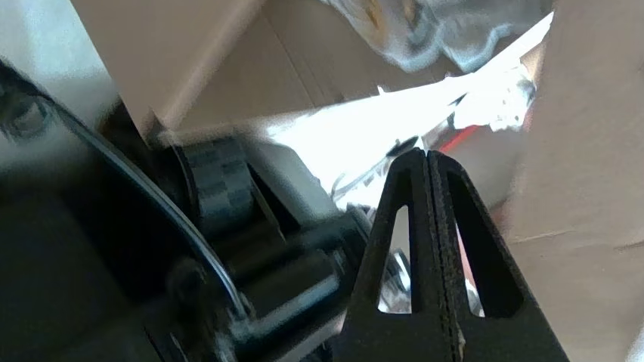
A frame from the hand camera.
Pixel <1, 316> closer than pixel <438, 204>? (yes/no)
No.
